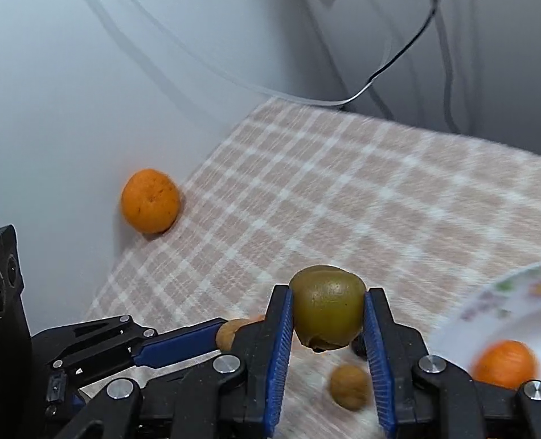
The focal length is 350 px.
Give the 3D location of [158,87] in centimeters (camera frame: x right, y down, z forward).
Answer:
(-14.2, -15.8, 39.3)

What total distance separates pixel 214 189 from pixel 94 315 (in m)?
0.218

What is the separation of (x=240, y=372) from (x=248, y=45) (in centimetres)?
46.0

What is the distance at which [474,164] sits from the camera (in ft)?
0.833

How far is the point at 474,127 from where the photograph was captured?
43.0cm

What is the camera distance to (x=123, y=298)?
0.372m

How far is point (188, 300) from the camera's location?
0.323m

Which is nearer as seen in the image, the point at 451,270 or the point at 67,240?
the point at 451,270

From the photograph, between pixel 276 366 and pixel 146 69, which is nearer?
pixel 276 366

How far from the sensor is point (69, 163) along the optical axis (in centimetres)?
35.7

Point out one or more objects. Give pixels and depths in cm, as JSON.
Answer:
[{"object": "green-brown fruit", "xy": [328, 315], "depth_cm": 11.5}]

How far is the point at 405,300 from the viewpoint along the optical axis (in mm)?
223

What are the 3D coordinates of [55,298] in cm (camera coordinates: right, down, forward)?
(-28.6, 10.2, 39.0)

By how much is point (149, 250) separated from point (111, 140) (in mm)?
137

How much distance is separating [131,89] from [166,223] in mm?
164

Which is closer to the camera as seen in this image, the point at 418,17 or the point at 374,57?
the point at 418,17

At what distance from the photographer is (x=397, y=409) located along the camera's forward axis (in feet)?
0.216

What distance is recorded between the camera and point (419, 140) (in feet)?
0.972
